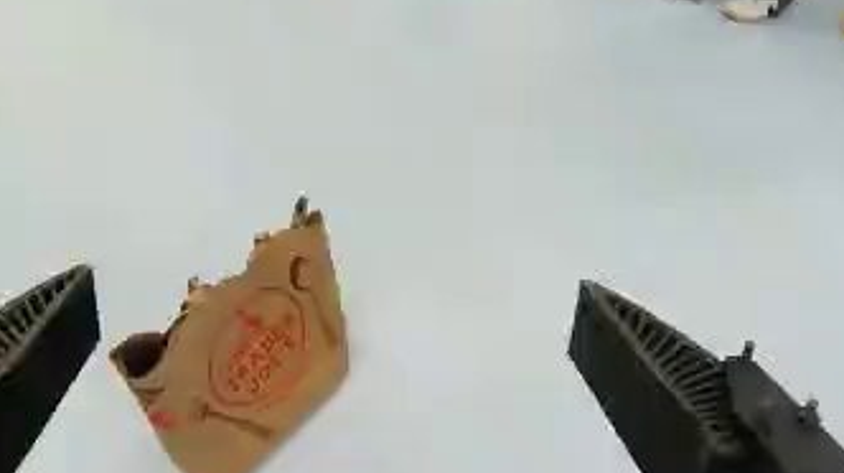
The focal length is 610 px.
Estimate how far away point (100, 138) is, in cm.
149.8
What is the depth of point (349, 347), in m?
1.089
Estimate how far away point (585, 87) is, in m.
1.725
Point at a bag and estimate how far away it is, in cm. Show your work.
Pixel: (250, 357)
Endpoints: (157, 434), (334, 281)
Size in pixels = √((334 − 157)² + (434 − 281)²) = 234 px
Actual size ≈ 33.0 cm
Depth = focal length × actual size / size in pixels = 610 × 33.0 / 234 = 86.0 cm
